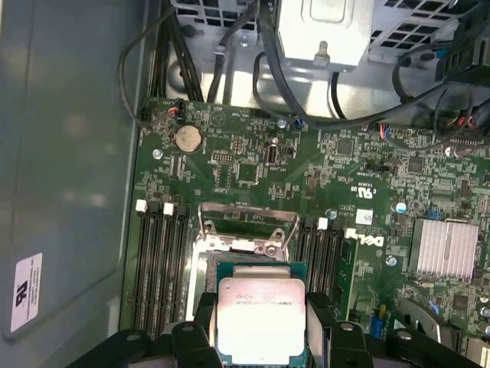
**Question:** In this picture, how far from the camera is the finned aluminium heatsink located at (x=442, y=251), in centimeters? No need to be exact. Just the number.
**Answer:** 23

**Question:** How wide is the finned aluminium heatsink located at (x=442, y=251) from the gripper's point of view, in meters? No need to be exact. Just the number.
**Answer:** 0.05

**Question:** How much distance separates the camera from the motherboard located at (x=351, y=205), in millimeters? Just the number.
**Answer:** 243

